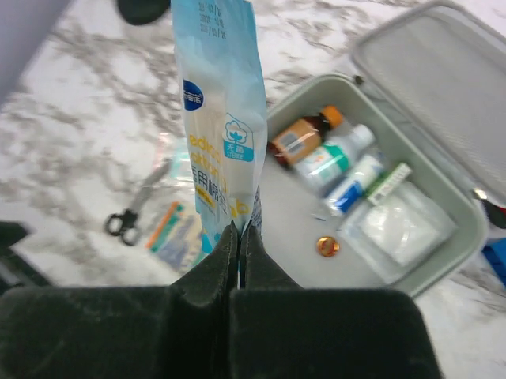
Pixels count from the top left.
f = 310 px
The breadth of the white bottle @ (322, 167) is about 0.042 meters.
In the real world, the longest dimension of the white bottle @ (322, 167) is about 0.099 meters.
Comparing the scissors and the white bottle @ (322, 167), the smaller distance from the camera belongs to the white bottle.
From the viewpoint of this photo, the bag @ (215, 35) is 0.118 meters away.
